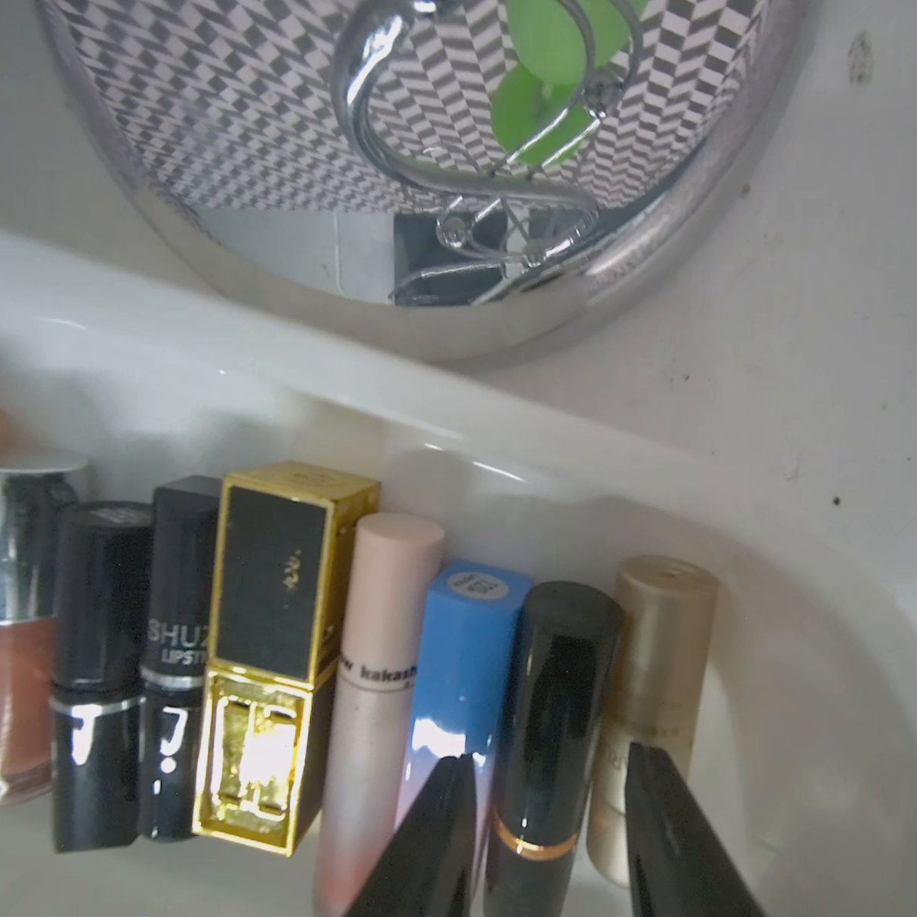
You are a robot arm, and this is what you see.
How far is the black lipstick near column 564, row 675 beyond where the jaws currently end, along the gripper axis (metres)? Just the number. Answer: 0.012
